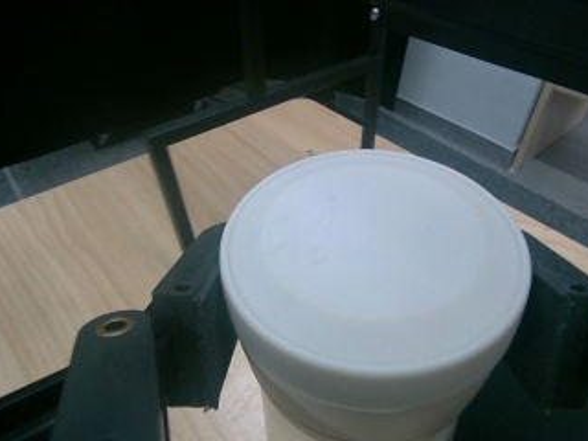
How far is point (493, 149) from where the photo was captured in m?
1.57

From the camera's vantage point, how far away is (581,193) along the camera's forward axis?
4.645 feet

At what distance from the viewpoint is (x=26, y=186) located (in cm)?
142.7

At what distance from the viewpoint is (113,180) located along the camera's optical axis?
440 millimetres

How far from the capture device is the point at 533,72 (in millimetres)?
226

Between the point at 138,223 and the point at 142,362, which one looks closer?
the point at 142,362

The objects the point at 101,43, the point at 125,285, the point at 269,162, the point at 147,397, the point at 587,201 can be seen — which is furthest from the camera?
the point at 587,201

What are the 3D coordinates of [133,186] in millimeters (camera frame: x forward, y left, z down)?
(432, 168, -36)

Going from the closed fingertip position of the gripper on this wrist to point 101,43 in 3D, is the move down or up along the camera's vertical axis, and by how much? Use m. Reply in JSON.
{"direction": "up", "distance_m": 0.489}

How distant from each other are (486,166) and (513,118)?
20.7 cm

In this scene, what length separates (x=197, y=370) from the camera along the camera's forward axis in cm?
7.2

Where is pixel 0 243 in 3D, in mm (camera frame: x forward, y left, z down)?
(371, 258, 20)

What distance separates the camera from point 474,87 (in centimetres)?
151.3

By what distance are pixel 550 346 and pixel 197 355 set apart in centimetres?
6.3

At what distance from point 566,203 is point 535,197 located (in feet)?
0.36

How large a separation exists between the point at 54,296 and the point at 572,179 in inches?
68.35

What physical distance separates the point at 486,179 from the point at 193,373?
5.301 feet

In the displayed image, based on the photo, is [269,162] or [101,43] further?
[101,43]

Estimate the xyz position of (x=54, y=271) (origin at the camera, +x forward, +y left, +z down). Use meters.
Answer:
(0.348, 0.200, 0.042)

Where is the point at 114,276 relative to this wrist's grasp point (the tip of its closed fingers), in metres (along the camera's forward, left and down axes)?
(0.231, 0.165, 0.038)

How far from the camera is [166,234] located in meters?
0.38

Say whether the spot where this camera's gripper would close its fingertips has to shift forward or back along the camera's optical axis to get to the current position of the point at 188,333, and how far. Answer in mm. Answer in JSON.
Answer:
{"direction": "back", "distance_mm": 41}

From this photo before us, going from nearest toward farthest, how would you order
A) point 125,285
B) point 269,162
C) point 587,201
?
point 125,285 < point 269,162 < point 587,201

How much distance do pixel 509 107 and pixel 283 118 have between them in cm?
124.9

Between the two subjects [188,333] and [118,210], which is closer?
[188,333]

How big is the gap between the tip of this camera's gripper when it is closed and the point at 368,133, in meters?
0.27

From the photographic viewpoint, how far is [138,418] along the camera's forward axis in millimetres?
49
